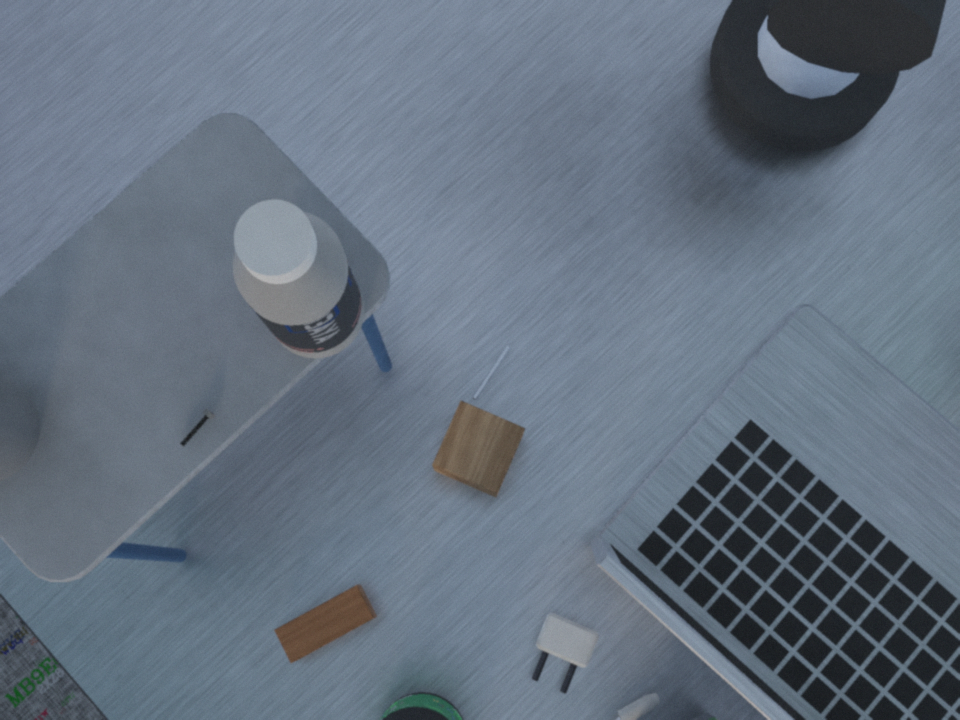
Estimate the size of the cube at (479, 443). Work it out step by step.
Real span: about 4.6 cm
Opposite edges: (463, 483), (492, 414)
Span in pixels = sqrt((492 - 463)^2 + (483 - 414)^2) = 75 px
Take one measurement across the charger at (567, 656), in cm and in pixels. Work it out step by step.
Real span: about 3.4 cm
Opposite edges: (536, 643), (587, 665)
Span in pixels = sqrt((587 - 536)^2 + (665 - 643)^2) = 56 px
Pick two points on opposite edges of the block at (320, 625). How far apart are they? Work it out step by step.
Real span: about 5.9 cm
Opposite edges: (282, 646), (368, 599)
Span in pixels = sqrt((368 - 282)^2 + (646 - 599)^2) = 98 px
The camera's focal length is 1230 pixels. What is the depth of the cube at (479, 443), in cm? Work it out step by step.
Depth = focal length * real span / span in pixels = 1230 * 4.6 / 75 = 75.4 cm
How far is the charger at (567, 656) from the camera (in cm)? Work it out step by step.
Depth = focal length * real span / span in pixels = 1230 * 3.4 / 56 = 74.7 cm
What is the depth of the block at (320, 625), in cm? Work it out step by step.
Depth = focal length * real span / span in pixels = 1230 * 5.9 / 98 = 74.1 cm
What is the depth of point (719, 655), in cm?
57.6
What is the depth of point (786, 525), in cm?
77.4
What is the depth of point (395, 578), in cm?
77.9
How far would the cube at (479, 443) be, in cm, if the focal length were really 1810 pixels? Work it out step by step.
Depth = focal length * real span / span in pixels = 1810 * 4.6 / 75 = 111.0 cm
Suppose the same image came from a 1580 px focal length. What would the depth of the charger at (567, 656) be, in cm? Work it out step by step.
Depth = focal length * real span / span in pixels = 1580 * 3.4 / 56 = 95.9 cm
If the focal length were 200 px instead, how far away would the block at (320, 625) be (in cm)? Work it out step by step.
Depth = focal length * real span / span in pixels = 200 * 5.9 / 98 = 12.0 cm
